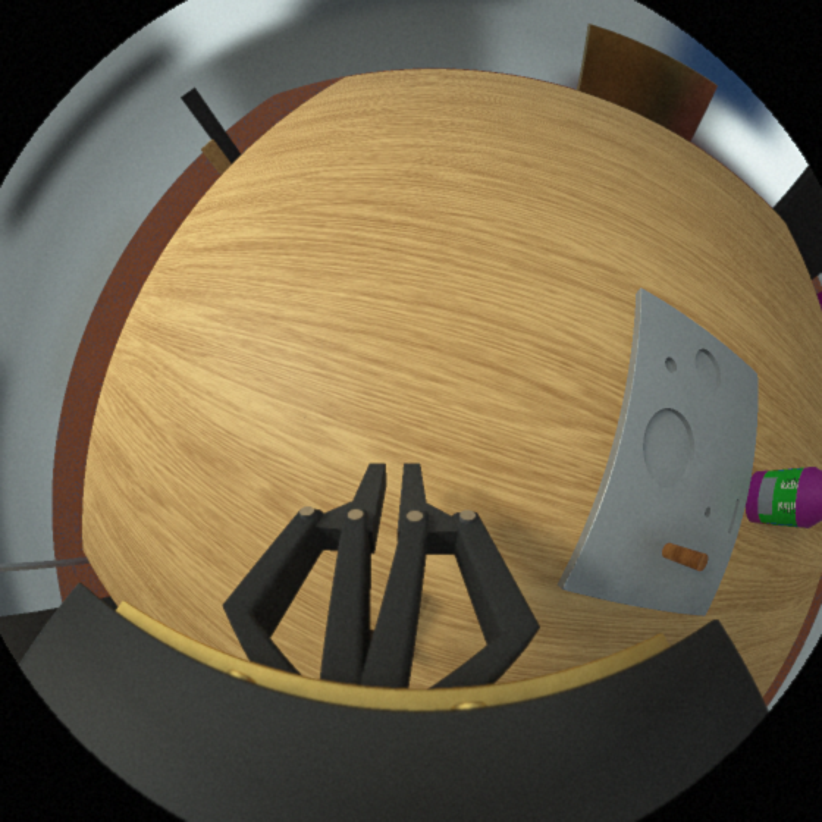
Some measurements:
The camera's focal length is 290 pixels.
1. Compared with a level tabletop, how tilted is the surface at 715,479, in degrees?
0°
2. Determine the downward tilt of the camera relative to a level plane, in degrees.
77°
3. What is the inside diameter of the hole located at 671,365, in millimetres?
11 mm
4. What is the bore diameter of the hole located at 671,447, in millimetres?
50 mm
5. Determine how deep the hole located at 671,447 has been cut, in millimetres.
5 mm
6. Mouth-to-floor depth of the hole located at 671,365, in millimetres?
5 mm
